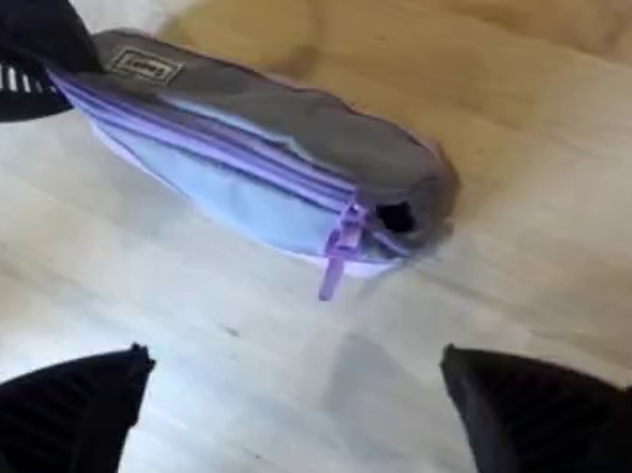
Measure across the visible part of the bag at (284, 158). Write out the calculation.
Physical size: about 21.0 cm
Edge pixels: (107, 32), (415, 251)
Size in the image = sqrt((415 - 107)^2 + (251 - 32)^2) = 378 px
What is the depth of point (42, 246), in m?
0.446
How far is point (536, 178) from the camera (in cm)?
34.0
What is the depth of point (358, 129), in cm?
32.8
